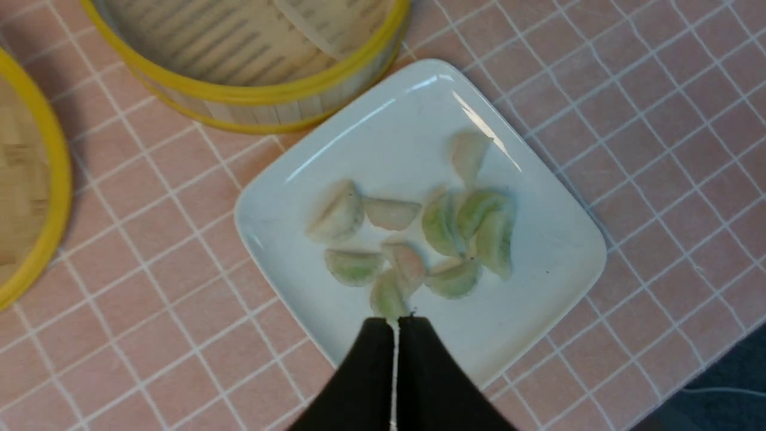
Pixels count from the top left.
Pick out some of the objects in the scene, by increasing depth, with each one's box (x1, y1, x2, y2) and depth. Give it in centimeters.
1. bamboo steamer basket: [0, 49, 72, 309]; 41.6 cm
2. dumpling: [306, 180, 364, 244]; 42.1 cm
3. dumpling: [370, 269, 409, 322]; 42.1 cm
4. dumpling: [324, 250, 384, 287]; 42.2 cm
5. dumpling: [381, 243, 425, 300]; 42.6 cm
6. dumpling: [475, 211, 512, 281]; 42.7 cm
7. dumpling: [425, 259, 481, 299]; 42.7 cm
8. dumpling: [422, 192, 461, 257]; 43.3 cm
9. dumpling: [363, 198, 422, 231]; 43.4 cm
10. dumpling: [457, 190, 511, 241]; 43.4 cm
11. bamboo steamer basket: [81, 0, 411, 134]; 43.5 cm
12. dumpling: [452, 132, 493, 188]; 45.3 cm
13. white square plate: [235, 60, 606, 387]; 45.6 cm

